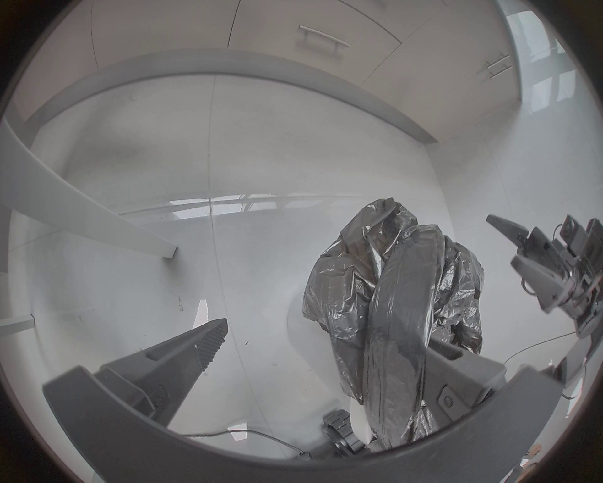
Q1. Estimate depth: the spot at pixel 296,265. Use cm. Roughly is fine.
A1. 34

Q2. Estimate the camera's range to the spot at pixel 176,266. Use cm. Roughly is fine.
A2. 24

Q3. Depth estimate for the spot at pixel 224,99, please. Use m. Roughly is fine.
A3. 0.33

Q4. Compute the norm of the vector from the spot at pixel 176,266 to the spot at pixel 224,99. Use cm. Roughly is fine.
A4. 44

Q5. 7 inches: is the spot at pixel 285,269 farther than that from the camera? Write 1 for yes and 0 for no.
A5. 1

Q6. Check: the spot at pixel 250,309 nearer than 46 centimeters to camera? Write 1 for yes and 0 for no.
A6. 1

